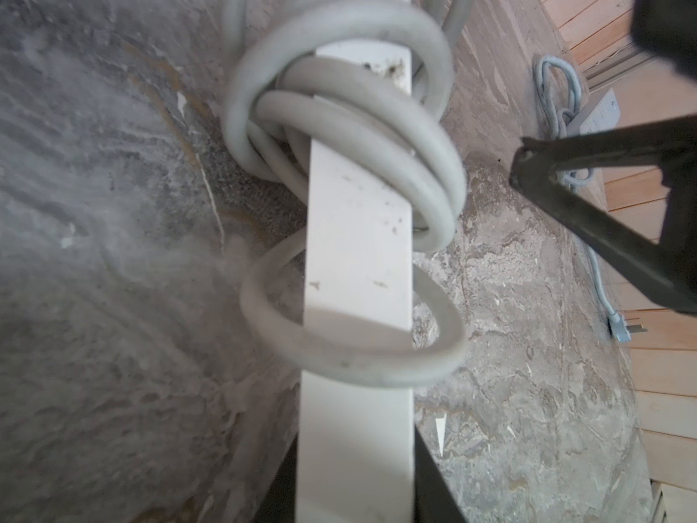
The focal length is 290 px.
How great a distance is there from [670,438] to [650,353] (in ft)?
0.429

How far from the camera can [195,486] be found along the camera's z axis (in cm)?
8.6

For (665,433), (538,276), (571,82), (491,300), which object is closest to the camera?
(491,300)

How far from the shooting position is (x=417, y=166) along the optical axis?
63 mm

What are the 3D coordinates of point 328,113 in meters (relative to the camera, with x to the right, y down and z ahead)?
(-0.004, -0.028, 0.061)

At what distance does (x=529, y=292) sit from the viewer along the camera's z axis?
0.249 metres

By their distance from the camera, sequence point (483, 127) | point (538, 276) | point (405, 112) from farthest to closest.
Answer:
point (538, 276)
point (483, 127)
point (405, 112)

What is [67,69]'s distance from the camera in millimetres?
83

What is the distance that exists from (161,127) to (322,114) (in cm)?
6.5

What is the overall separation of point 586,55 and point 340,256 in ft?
2.439

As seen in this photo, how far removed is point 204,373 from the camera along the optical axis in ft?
0.302

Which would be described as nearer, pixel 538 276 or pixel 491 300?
pixel 491 300

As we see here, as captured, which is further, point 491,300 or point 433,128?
point 491,300

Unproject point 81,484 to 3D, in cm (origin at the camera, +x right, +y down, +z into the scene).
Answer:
(-6.6, 5.1, 7.3)

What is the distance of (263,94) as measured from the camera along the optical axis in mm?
71

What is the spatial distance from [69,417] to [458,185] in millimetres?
109

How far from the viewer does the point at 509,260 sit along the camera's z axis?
0.233 m

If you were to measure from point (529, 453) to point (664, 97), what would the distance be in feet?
2.125

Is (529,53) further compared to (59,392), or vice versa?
(529,53)

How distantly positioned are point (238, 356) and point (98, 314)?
0.129ft

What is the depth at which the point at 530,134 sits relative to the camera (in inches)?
12.05

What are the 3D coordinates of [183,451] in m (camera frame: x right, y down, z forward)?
(-0.048, 0.052, 0.086)

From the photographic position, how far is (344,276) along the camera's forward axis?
0.061 meters
